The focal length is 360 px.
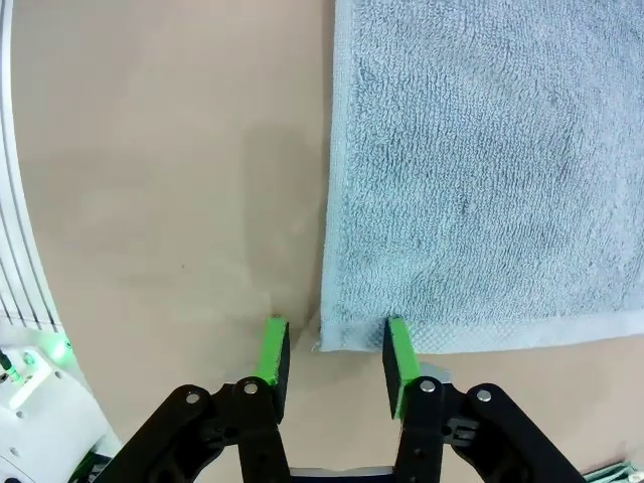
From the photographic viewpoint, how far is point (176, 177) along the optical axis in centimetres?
12.8

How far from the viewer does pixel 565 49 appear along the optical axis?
0.104 metres

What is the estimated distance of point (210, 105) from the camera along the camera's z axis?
11.7 cm

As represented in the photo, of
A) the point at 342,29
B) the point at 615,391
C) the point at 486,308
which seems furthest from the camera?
the point at 615,391

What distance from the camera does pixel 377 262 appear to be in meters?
0.141

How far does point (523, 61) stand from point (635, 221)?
10.0 centimetres

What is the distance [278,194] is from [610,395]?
0.255 meters

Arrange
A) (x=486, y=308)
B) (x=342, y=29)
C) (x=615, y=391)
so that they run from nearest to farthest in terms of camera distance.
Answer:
(x=342, y=29) < (x=486, y=308) < (x=615, y=391)

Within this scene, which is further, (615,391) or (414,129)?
(615,391)

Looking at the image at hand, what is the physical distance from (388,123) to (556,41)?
78 mm

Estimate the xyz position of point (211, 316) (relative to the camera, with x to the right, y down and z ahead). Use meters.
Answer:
(-0.049, 0.029, 0.153)

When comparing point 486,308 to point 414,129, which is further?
point 486,308

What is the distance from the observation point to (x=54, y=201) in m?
0.131

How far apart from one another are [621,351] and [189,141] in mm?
259

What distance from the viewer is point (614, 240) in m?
0.136

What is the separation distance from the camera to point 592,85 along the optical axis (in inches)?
4.27

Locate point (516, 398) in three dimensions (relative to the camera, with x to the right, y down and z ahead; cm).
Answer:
(11.0, 8.5, 17.7)

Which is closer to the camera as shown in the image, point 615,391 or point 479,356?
point 479,356

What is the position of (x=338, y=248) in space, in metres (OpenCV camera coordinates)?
(0.005, -0.001, 0.139)

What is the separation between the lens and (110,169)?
0.126 m

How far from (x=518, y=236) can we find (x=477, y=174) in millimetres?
34

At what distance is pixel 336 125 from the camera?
0.120 meters

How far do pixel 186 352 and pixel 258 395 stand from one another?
0.079m
